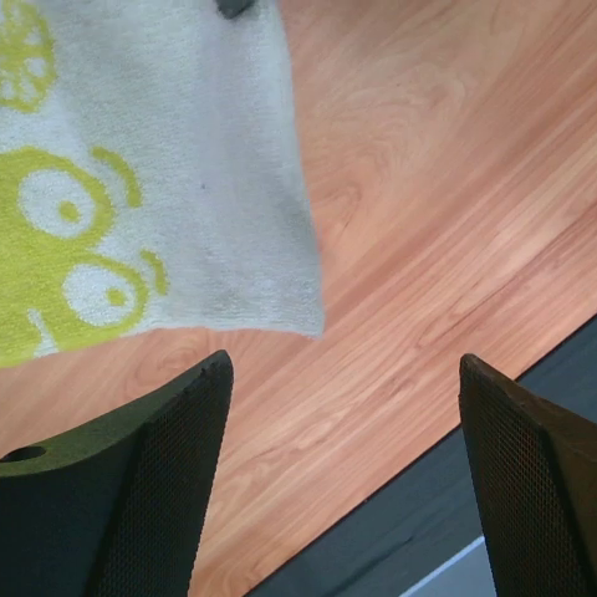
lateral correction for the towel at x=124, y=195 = left
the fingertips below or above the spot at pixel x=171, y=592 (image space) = above
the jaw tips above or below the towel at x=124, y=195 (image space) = below
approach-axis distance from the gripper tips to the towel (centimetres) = 5.2
